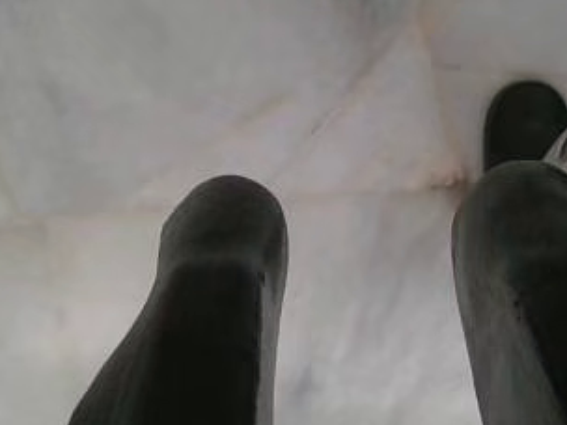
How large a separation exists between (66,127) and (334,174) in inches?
8.65

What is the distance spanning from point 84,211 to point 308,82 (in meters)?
0.21

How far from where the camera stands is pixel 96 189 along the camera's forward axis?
24.78 inches

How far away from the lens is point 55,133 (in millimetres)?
623

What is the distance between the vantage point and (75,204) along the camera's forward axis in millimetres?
634

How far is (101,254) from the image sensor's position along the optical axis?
64.0cm

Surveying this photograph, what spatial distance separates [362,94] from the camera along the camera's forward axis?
1.913ft

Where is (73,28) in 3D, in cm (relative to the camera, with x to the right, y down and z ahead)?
(-16.5, -14.5, 60.3)

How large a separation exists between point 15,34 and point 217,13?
0.16 meters

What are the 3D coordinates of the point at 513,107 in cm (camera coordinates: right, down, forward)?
(17.2, -7.9, 56.1)

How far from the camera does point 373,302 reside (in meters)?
0.61

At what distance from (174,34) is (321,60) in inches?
4.61

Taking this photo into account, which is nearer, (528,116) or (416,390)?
(528,116)

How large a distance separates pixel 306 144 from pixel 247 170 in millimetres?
52

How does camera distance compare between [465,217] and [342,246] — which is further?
[342,246]

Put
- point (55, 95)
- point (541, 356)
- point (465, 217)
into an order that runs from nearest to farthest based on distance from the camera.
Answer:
1. point (541, 356)
2. point (465, 217)
3. point (55, 95)

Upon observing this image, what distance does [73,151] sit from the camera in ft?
2.05

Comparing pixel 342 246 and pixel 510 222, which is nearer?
pixel 510 222

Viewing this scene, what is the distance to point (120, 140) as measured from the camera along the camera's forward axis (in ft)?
2.03

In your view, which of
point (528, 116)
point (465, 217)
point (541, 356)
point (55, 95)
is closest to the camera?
point (541, 356)

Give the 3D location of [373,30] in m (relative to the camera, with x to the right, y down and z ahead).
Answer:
(0.069, -0.139, 0.573)

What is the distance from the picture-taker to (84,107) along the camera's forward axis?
24.24 inches

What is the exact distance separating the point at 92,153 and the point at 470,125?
302mm
